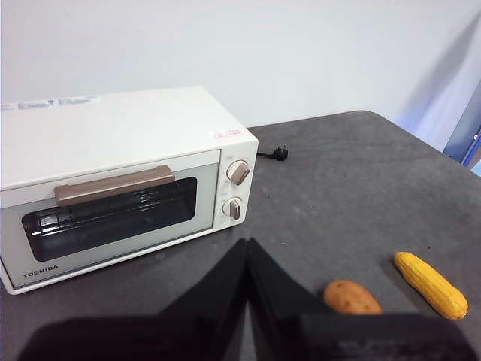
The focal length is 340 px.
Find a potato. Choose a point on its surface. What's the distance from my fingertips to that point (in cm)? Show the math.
Where the fingertips would meet: at (249, 262), depth ≈ 12.3 cm
Potato: at (352, 298), depth ≈ 48.5 cm
Ahead = object depth - fingertip depth = 48.5 - 12.3 = 36.2 cm
Right of the fingertips ≈ 15.0 cm
Down from the fingertips ≈ 13.7 cm
Distance = √(ahead² + right² + down²) = √(36.2² + 15.0² + 13.7²) = 41.5 cm
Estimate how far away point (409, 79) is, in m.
1.214
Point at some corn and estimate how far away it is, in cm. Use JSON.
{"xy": [430, 284], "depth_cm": 55.4}
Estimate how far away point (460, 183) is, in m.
0.870
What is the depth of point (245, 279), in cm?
11.0
